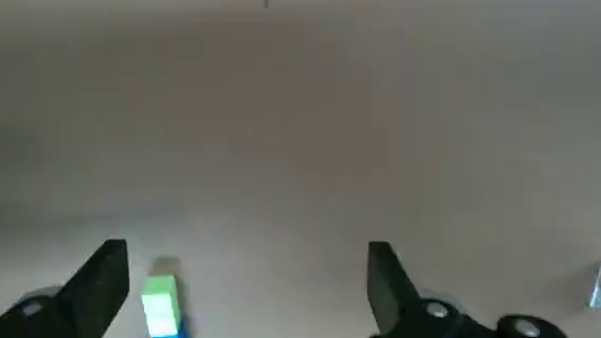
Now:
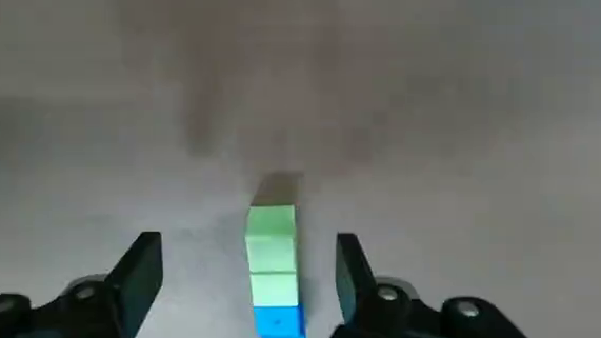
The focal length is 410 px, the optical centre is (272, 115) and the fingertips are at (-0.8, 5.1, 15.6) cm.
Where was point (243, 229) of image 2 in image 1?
[140, 290]
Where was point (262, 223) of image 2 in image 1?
[155, 286]
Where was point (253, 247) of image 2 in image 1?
[148, 301]
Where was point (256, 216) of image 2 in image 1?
[150, 282]
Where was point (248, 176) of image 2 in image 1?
[145, 260]
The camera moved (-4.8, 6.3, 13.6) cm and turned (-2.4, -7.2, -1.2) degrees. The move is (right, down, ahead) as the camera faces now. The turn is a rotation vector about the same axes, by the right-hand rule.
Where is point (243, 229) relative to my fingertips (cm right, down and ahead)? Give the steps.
Same point in image 1: (140, 290)
Lens distortion: small
Without the rotation = (140, 290) rotated by (2.4, 7.2, 1.2) degrees = (193, 263)
Shift in x = 193 - 243 = -50 px
Pixels from centre = 193 - 272 = -79 px
Depth = (focal length * move right - pixels from centre * move ahead) / shift = (410 * (-4.8) - (-79) * 13.6) / (-50) = (-1968 - (-1074.4)) / (-50) = -893.6 / (-50) = 17.9 cm
Right of the camera = (x - centre x) * depth / focal length = (243 - 272) * 17.9 / 410 = -1.3 cm
Down from the camera = (y - centre y) * depth / focal length = (229 - 115) * 17.9 / 410 = 5.0 cm
Offset = (right, down, depth) - fingertips = (-1.3, 5.0, 17.9) - (-0.8, 5.1, 15.6) = (-0.5, -0.1, 2.3) cm
Between the fingers? no
